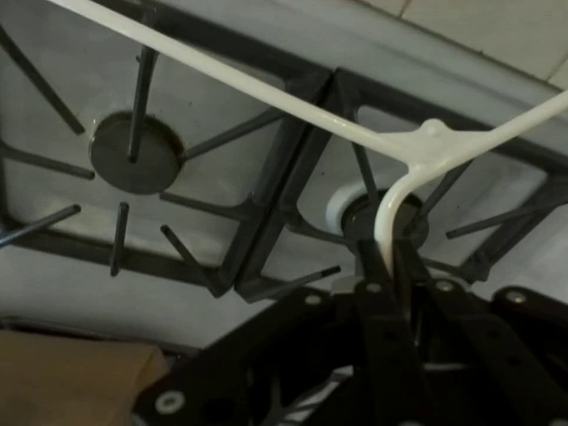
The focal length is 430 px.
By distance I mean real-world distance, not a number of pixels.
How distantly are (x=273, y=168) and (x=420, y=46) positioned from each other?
137 millimetres

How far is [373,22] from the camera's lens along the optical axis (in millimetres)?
260

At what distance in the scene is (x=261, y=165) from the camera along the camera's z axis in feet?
1.22

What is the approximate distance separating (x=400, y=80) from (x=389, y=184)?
0.11 metres

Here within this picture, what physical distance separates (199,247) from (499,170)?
28.6cm

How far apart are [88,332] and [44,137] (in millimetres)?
277

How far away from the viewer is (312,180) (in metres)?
0.39

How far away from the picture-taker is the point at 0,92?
1.046 feet

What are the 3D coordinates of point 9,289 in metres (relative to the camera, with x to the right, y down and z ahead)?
(-0.291, 0.081, 0.478)

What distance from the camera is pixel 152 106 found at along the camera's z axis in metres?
0.34

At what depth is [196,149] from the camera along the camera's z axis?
0.31 metres

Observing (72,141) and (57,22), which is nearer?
(57,22)

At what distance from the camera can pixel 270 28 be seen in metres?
0.27

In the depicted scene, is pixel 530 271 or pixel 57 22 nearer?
pixel 57 22

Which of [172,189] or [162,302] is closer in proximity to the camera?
[172,189]

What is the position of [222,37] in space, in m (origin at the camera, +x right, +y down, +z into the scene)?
(-0.038, -0.109, 0.274)

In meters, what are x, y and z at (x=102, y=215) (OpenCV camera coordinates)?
(-0.163, 0.002, 0.402)

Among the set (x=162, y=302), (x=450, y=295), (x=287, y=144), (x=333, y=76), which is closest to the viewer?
(x=450, y=295)

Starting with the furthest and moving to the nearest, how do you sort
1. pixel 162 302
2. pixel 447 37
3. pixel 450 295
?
pixel 162 302, pixel 447 37, pixel 450 295

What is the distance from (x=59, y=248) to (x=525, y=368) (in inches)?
16.66

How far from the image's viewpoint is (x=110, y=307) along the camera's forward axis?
0.50 metres

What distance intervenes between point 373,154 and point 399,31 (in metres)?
0.11

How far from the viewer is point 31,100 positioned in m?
0.32
